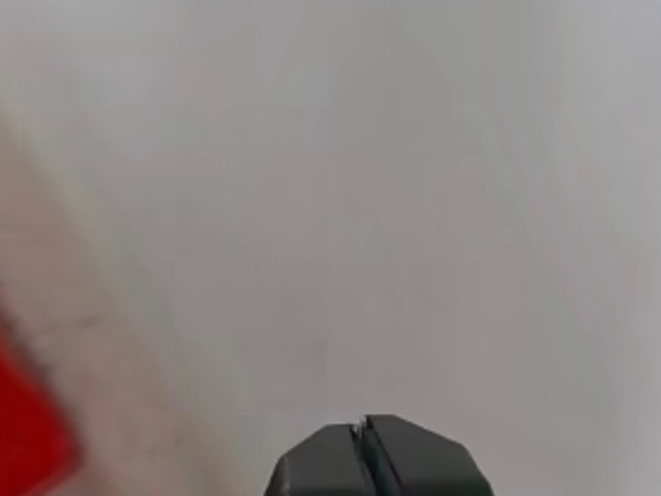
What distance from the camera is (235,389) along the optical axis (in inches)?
4.09

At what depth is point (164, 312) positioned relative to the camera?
0.11 meters

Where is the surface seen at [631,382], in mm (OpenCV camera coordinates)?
(37, 17, 116)

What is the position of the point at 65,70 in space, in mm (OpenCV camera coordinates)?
(-31, -21, 114)

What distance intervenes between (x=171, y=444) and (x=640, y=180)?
0.07 metres

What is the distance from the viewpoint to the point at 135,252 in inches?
4.25

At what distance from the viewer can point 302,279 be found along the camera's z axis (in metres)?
0.11

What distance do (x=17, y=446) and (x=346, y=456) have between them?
1.33 inches

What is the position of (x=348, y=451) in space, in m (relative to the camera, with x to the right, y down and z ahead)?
(0.002, 0.018, 0.083)

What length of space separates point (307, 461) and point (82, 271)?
4.2 cm

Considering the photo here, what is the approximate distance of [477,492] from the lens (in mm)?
72

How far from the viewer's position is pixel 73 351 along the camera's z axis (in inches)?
4.11

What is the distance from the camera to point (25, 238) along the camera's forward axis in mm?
111

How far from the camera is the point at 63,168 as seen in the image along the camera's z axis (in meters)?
0.11

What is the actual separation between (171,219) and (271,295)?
15mm

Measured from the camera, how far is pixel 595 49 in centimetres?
13.0
